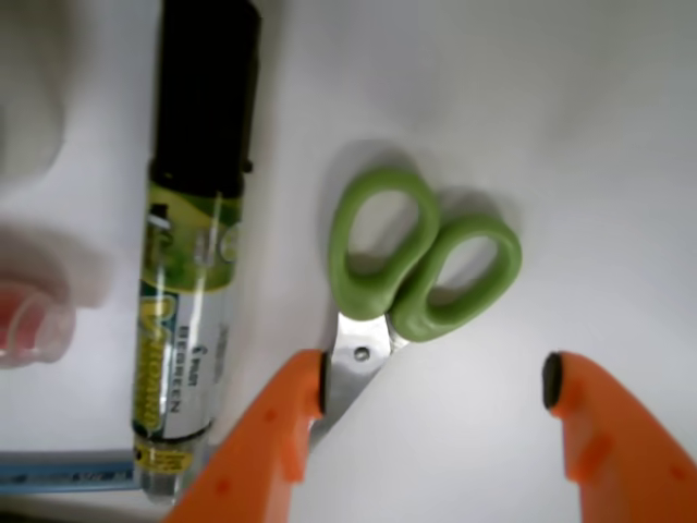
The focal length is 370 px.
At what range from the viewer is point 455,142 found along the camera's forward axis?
0.091 metres

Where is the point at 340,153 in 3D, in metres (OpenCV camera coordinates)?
(-0.005, -0.028, 0.090)

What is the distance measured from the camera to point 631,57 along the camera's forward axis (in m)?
0.086

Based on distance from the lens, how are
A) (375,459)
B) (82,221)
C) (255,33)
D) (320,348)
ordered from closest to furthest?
(255,33) → (82,221) → (320,348) → (375,459)

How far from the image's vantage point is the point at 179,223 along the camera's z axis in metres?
0.075

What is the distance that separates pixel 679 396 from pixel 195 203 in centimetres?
18.3

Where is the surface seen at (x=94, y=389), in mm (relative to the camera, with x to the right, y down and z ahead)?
(-81, 37, 112)

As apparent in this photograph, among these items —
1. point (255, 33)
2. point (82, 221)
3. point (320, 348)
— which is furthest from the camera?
point (320, 348)

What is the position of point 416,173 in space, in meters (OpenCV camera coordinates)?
(0.014, -0.024, 0.094)

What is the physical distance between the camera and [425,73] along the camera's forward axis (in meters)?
0.084

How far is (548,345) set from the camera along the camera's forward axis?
0.125 m

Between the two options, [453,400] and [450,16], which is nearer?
[450,16]

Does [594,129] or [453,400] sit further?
[453,400]

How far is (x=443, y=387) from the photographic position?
0.129 meters

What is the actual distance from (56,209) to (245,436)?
72 millimetres

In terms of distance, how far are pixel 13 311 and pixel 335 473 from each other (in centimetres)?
11.4

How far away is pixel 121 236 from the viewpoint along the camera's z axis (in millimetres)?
93

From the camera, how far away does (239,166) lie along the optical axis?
78 millimetres

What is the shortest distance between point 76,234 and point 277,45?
0.219ft

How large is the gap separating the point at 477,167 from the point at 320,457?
4.47 inches

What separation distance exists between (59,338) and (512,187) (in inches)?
4.75

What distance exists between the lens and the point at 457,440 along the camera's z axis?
0.464 feet

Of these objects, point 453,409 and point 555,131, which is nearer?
point 555,131
